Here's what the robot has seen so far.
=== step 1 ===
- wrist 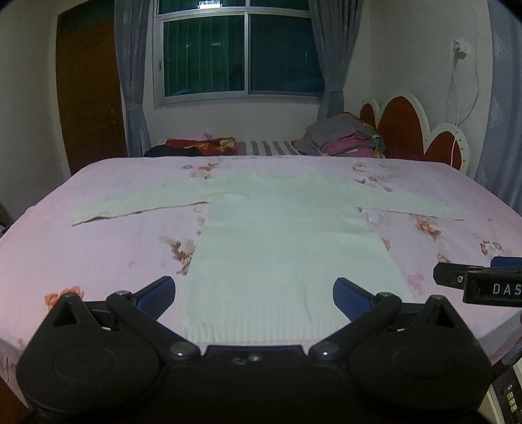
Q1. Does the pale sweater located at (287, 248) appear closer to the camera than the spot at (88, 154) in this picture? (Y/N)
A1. Y.

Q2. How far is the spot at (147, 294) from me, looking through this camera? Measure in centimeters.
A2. 10.9

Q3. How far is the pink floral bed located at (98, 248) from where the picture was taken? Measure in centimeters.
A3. 40.3

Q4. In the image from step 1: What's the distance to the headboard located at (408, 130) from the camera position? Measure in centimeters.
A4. 137.1

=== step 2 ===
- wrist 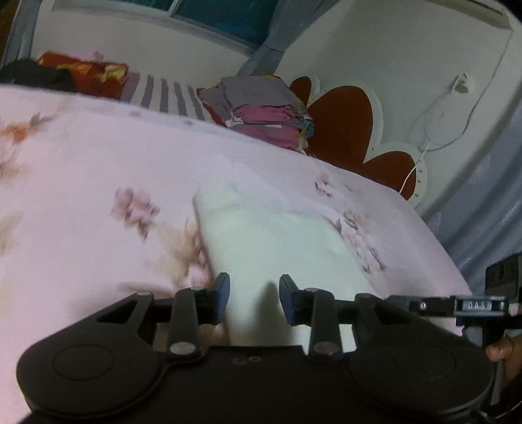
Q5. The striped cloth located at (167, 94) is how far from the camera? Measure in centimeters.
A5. 117.8

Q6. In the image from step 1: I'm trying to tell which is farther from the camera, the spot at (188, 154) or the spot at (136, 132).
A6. spot at (136, 132)

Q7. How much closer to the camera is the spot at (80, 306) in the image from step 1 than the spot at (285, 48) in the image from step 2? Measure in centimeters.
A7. 140.2

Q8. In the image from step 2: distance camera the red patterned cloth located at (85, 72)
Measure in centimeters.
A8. 72.2

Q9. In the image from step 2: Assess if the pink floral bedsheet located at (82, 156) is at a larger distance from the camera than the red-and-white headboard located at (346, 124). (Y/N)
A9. N.

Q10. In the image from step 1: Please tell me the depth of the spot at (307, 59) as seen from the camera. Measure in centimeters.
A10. 185.7

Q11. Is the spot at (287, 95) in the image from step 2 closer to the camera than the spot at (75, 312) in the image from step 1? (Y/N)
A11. N.

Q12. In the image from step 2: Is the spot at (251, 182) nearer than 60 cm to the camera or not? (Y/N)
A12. Y.

